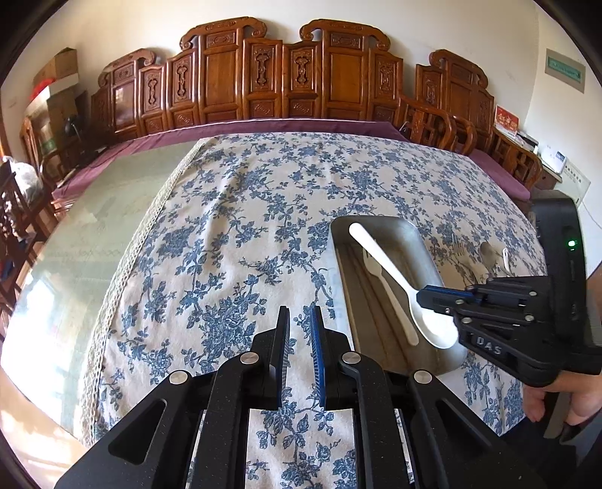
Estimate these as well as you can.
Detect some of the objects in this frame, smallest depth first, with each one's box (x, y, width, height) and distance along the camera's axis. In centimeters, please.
metal tray: [330, 216, 137, 159]; 24.2 cm
fork: [362, 248, 57, 98]; 30.0 cm
fork: [451, 234, 37, 50]; 33.6 cm
floral tablecloth: [84, 133, 461, 356]; 34.3 cm

